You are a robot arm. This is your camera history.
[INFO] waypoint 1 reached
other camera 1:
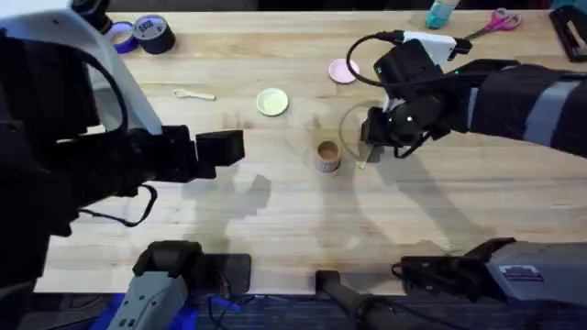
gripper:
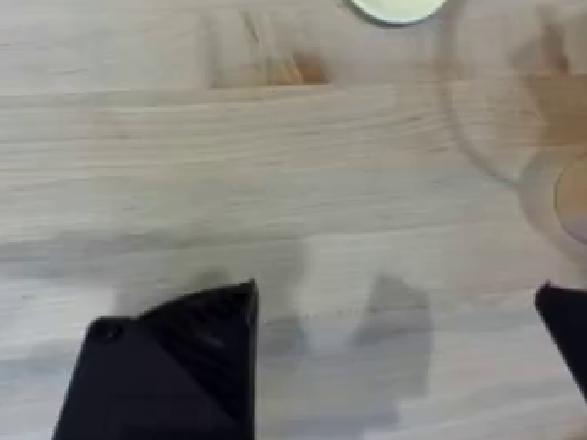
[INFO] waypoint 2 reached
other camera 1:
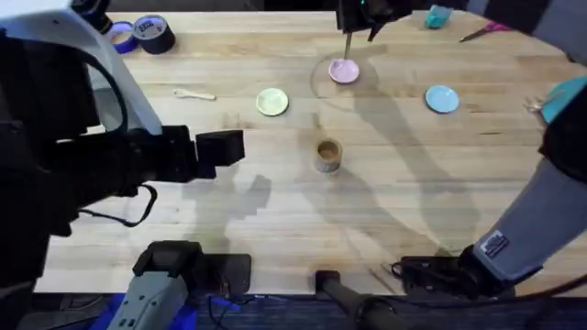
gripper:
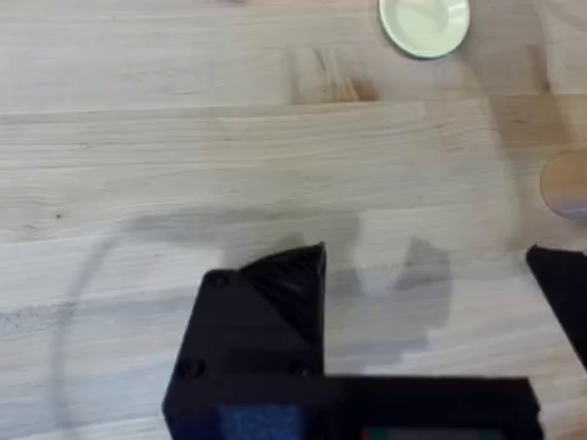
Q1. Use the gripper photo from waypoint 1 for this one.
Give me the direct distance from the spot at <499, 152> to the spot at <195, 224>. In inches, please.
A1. 7.9

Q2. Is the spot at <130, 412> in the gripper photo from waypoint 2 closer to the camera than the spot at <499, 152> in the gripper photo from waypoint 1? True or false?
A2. true

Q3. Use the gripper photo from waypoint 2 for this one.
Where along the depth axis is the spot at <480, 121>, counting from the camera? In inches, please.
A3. 15.0

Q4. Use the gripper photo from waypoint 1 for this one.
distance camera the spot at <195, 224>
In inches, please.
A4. 13.9

